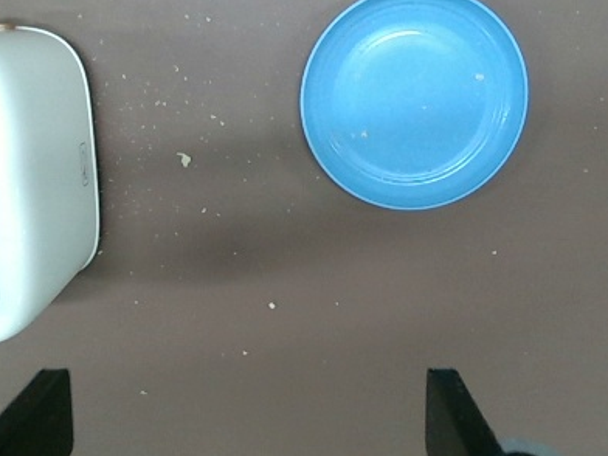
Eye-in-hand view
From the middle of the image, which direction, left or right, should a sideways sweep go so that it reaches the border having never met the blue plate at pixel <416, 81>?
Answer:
left
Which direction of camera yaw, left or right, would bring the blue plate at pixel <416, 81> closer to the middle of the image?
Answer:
right
